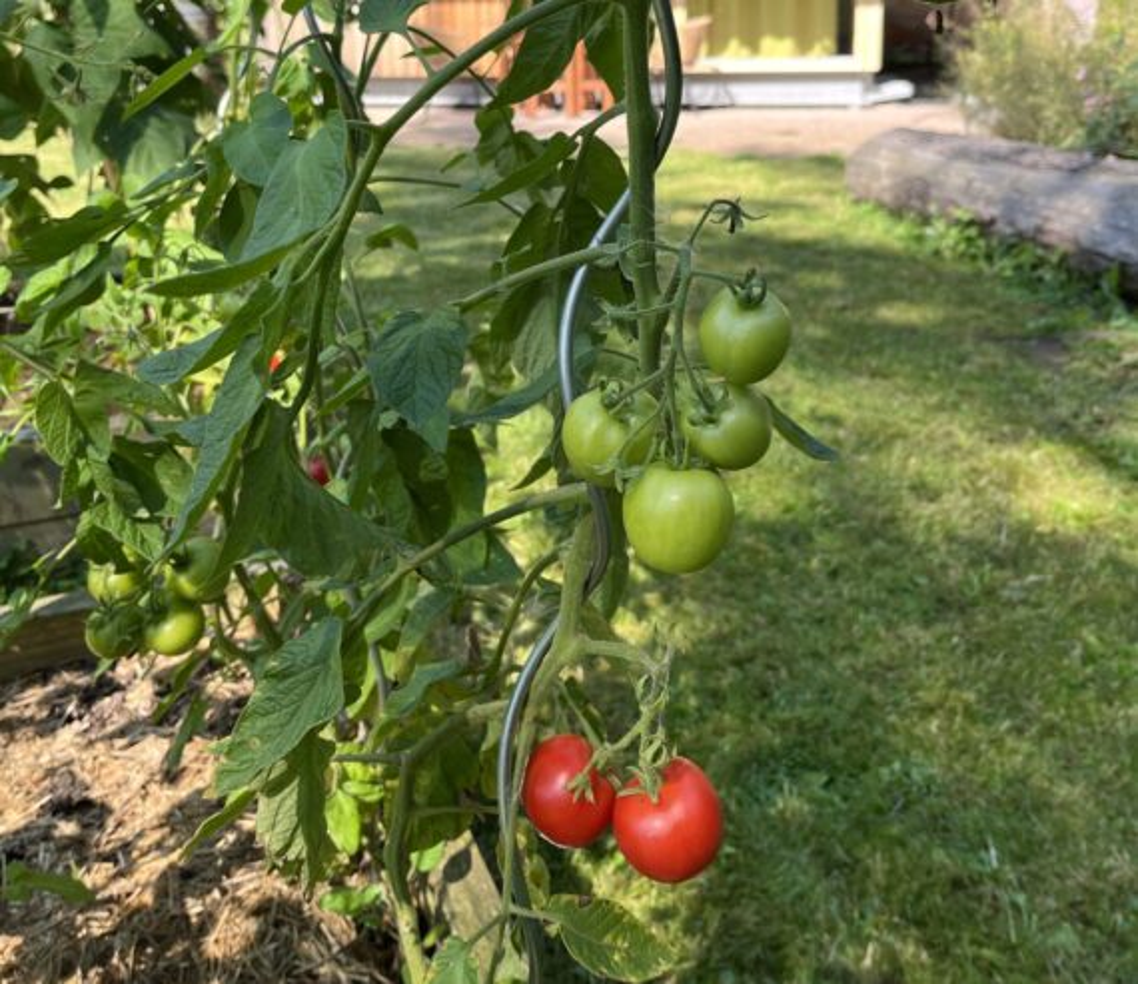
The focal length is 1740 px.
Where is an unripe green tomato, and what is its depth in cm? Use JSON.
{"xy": [677, 517], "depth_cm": 87.1}
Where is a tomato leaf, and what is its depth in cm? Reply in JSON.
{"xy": [222, 434], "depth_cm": 84.1}
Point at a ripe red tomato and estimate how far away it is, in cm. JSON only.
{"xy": [671, 825], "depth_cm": 97.3}
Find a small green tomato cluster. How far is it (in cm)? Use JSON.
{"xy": [707, 430], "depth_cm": 87.6}
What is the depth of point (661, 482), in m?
0.877
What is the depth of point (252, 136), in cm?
94.6
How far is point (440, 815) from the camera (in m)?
1.269
